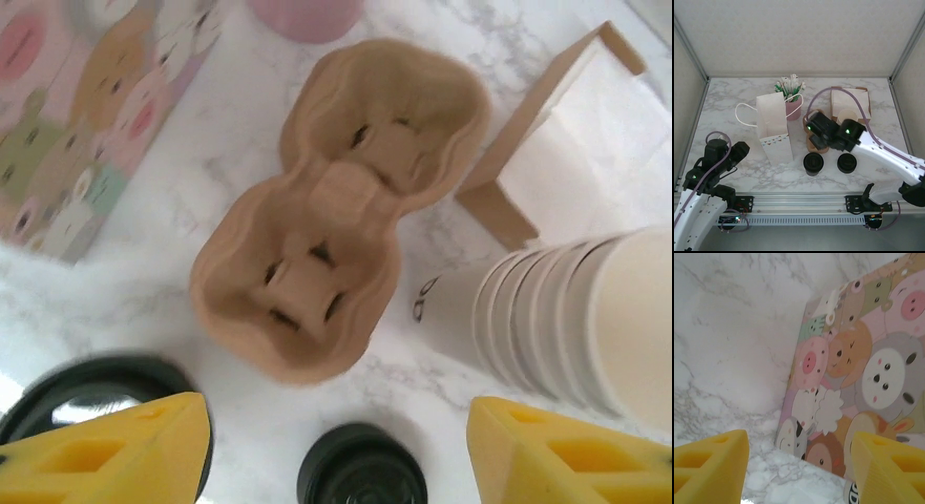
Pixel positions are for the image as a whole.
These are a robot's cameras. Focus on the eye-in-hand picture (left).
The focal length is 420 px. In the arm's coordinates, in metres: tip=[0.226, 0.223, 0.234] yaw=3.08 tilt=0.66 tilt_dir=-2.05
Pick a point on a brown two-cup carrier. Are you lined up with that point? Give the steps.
Brown two-cup carrier: at (336, 210)
Spot straight below the gripper: (267, 358)
Error right in the image ≈ 0.037 m
Error up in the image ≈ 0.080 m
Image right, in the arm's axes = (cos(yaw), sin(yaw)) = (cos(3.08), sin(3.08)) = (-0.998, 0.062)
Image up, in the arm's axes = (-sin(yaw), cos(yaw)) = (-0.062, -0.998)
Move = error right × image right + error up × image up = 0.037 × (-0.998, 0.062) + 0.080 × (-0.062, -0.998) = (-0.042, -0.078) m
New position = tip + move = (0.226, 0.223) + (-0.042, -0.078) = (0.184, 0.145) m
Distance to move = √((-0.042)² + (-0.078)²) = 0.089 m
Lined up (within 0.02 m)? 0.089 ≥ 0.02, so no
